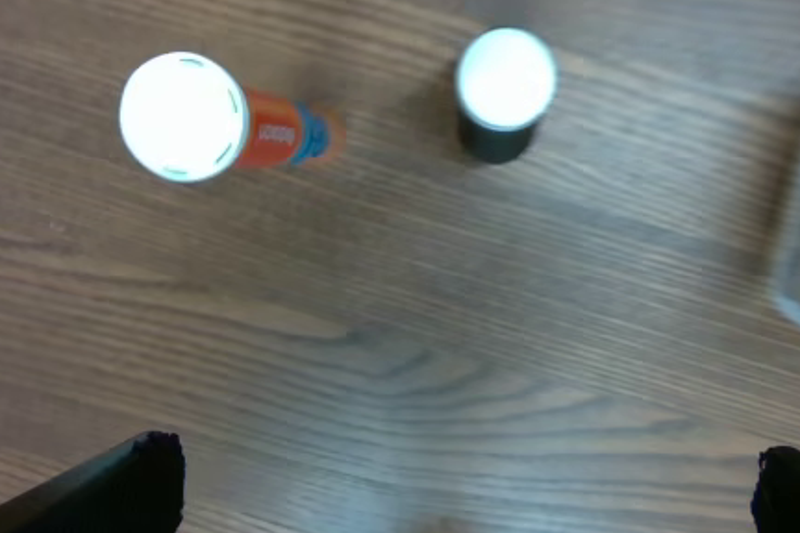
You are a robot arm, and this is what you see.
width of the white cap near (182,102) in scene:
0.034m.
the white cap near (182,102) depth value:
0.162m.
